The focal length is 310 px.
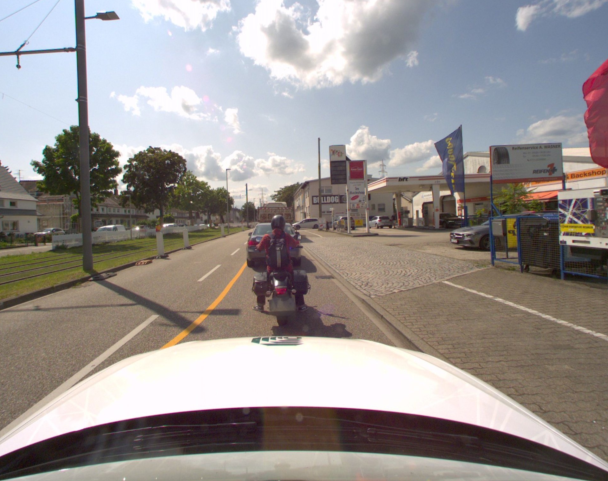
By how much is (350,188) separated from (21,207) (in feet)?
139

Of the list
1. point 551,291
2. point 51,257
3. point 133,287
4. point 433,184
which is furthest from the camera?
point 433,184

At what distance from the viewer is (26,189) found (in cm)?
4498

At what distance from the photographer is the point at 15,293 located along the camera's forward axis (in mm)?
6392

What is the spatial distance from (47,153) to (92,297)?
2245 centimetres

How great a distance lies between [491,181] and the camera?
8718mm

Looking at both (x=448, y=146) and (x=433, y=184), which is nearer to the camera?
(x=448, y=146)

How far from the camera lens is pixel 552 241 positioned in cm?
714

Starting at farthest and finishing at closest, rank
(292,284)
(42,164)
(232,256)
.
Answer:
(42,164)
(232,256)
(292,284)

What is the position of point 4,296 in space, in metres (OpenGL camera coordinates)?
(-6.60, -1.22, -6.19)

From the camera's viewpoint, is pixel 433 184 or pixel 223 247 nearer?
pixel 223 247

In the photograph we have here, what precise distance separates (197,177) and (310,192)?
83.2 ft

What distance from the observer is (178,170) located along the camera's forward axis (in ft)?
131

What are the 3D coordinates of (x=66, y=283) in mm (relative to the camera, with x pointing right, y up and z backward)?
(-6442, -1143, -7756)

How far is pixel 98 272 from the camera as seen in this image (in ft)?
30.5

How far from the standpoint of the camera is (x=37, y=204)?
4212 centimetres

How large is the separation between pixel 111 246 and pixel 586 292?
87.4ft

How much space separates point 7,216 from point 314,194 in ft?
136

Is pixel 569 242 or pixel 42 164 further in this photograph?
pixel 42 164

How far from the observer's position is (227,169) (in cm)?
4036

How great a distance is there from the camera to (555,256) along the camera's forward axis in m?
7.19

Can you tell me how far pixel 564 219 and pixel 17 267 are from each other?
17843 millimetres

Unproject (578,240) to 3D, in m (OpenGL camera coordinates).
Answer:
(4.87, 0.03, -6.10)
